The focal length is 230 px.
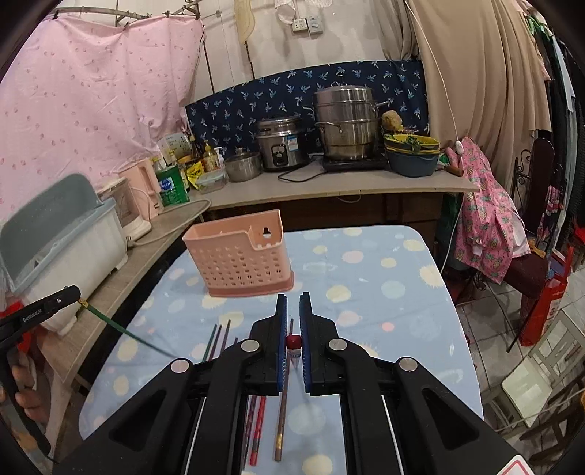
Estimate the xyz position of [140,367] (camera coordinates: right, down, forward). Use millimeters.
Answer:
(-294, 234, 314)

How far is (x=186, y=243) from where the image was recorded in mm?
392

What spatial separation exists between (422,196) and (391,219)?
0.563ft

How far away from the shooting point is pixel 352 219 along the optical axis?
2.972ft

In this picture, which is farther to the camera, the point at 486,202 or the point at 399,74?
the point at 399,74

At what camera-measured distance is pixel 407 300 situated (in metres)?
0.354

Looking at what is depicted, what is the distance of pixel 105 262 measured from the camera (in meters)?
0.445

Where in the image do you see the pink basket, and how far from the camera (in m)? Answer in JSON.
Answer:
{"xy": [241, 262], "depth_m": 0.404}

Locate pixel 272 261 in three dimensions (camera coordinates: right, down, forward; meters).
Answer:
(-0.039, 0.028, 0.406)

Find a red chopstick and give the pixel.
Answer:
(293,342)

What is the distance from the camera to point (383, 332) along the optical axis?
12.40 inches

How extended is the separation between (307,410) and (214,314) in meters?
0.259

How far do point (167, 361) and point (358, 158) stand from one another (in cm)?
95.0

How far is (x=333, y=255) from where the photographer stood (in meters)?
0.507

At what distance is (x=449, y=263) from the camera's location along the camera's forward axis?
0.965 m

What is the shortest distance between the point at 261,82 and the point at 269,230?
1066mm

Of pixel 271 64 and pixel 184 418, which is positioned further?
pixel 271 64

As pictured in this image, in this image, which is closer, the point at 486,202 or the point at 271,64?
the point at 486,202

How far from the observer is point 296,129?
97.4 cm
